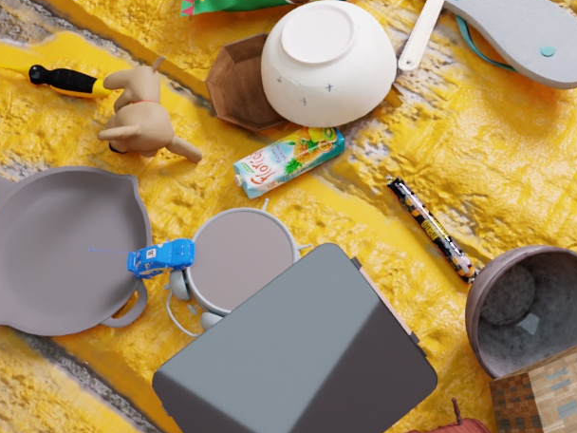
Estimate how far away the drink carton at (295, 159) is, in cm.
97.3
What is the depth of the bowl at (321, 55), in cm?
96.0
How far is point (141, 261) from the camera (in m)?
0.88
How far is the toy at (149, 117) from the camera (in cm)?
98.3
